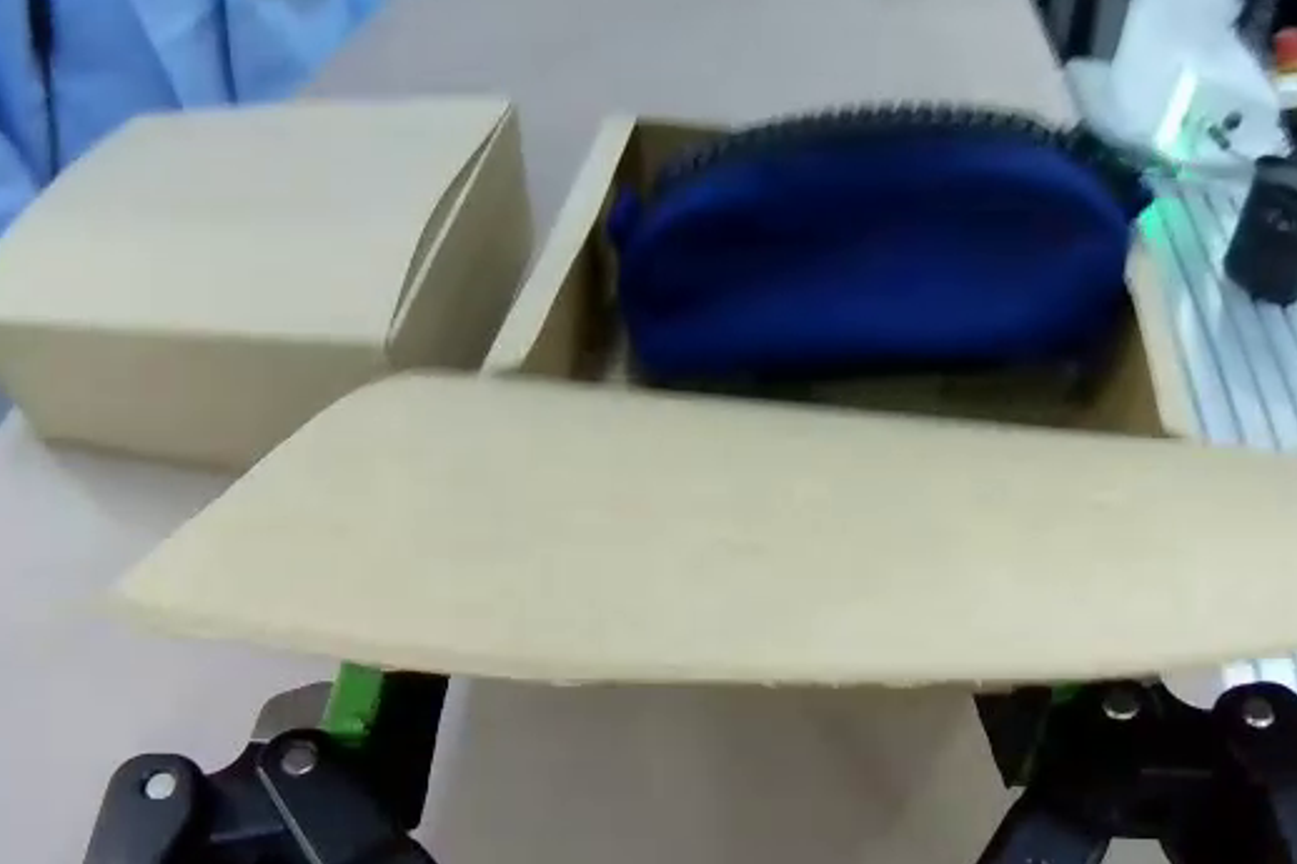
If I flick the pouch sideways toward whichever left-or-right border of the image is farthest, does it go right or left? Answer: Left
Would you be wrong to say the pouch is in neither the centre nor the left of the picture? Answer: No
